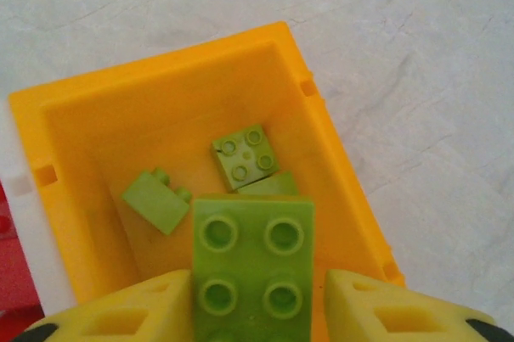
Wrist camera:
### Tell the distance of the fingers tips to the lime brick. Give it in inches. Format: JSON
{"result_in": 0.3}

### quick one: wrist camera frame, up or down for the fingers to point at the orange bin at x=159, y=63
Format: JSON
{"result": "up"}

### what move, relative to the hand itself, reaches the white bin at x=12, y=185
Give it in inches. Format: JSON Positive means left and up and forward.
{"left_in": 3.5, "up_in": 0.5, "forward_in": 1.4}

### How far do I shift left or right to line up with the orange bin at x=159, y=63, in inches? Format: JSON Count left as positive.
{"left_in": 1.6}

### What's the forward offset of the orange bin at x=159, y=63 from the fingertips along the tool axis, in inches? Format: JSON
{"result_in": 2.9}

